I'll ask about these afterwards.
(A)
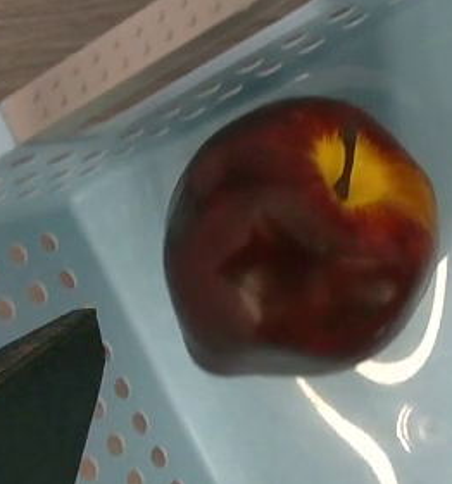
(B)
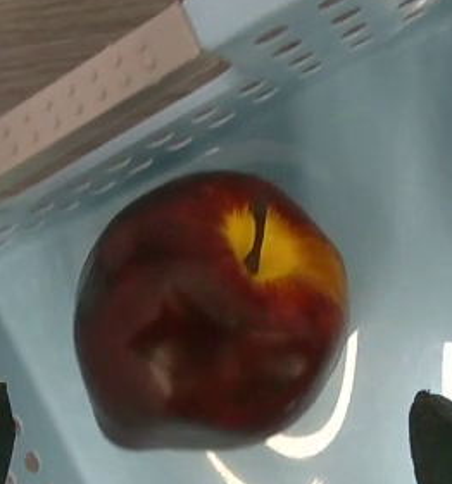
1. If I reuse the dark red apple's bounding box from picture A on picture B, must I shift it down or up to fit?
down
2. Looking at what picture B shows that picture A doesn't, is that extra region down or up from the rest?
up
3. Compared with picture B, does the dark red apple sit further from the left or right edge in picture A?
left
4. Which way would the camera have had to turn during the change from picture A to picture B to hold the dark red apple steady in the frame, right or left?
left
